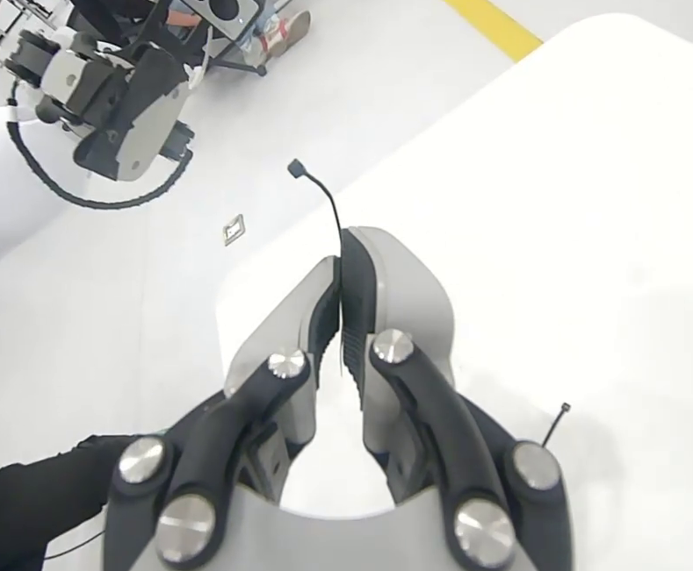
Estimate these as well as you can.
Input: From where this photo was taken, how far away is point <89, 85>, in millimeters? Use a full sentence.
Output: Point <89, 85> lies at roughly 161 millimeters from the camera.
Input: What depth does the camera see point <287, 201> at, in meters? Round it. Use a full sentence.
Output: The estimated depth of point <287, 201> from the camera is 1.65 meters.
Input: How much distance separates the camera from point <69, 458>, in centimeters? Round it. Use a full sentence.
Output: The estimated depth of point <69, 458> from the camera is 95 centimeters.
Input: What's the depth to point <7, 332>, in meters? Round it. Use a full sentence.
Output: The estimated depth of point <7, 332> from the camera is 2.61 meters.
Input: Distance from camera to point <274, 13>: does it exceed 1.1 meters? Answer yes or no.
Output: Yes
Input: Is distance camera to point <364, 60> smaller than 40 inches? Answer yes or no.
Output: No
